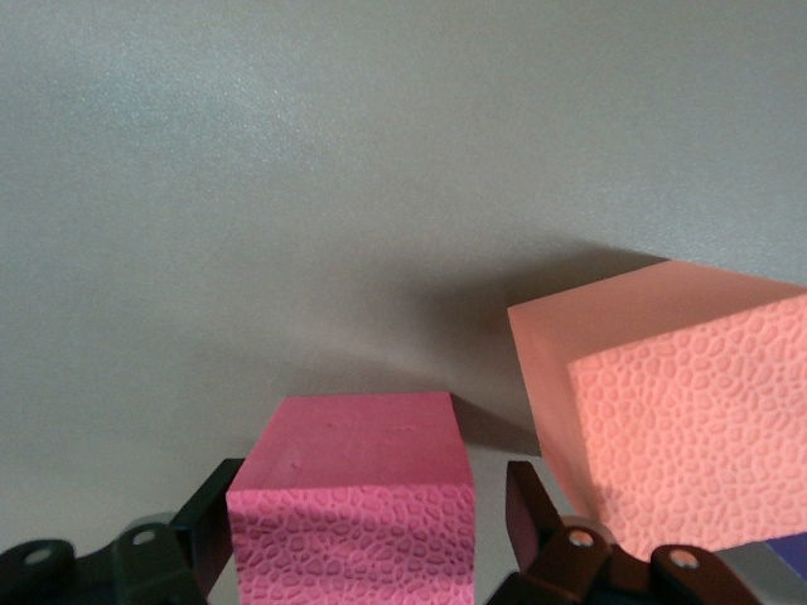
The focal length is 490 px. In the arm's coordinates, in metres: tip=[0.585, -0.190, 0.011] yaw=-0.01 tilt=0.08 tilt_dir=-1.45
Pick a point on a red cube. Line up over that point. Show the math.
Red cube: pixel (353, 497)
Going straight down, the gripper lands at: (376, 492)
Offset right in the image ~ -0.002 m
Offset up in the image ~ 0.025 m
Image right, in the arm's axes = (cos(yaw), sin(yaw)) = (cos(-0.01), sin(-0.01)) = (1.000, -0.010)
Image up, in the arm's axes = (-sin(yaw), cos(yaw)) = (0.010, 1.000)
Move = offset right * image right + offset up * image up = -0.002 * (1.000, -0.010) + 0.025 * (0.010, 1.000) = (-0.002, 0.025) m
Goal = tip + move = (0.585, -0.190) + (-0.002, 0.025) = (0.583, -0.165) m
Length of the move = sqrt((-0.002)**2 + 0.025**2) = 0.025 m
Lined up before the move (within 0.02 m)? 0.025 >= 0.02, so no
